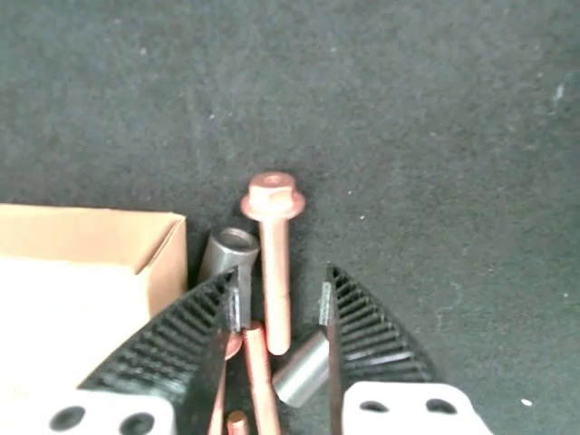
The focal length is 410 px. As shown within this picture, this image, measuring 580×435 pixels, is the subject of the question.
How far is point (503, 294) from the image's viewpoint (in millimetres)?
142

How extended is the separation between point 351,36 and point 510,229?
0.259 feet

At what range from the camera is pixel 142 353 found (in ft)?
0.293

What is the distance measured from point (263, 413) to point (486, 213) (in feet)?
0.373

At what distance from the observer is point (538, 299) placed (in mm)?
142

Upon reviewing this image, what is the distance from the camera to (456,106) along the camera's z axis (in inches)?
4.70

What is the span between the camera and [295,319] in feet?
0.498

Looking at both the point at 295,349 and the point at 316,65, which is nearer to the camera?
the point at 316,65

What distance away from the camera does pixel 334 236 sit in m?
0.137

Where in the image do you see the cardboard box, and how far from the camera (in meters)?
[91, 237], 0.129 meters

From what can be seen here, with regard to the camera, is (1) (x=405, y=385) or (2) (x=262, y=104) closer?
(1) (x=405, y=385)

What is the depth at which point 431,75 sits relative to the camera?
11.6 cm

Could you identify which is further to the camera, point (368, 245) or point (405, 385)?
point (368, 245)

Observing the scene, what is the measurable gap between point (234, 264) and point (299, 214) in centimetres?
2.8

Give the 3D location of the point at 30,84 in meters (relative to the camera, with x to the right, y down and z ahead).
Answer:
(-0.074, -0.038, 0.122)

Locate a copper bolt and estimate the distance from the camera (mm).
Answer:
(275, 263), 136 mm

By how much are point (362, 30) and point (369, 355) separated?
84 mm

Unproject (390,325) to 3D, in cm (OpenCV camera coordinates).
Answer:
(2.6, 2.7, 9.8)

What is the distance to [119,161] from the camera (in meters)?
0.131
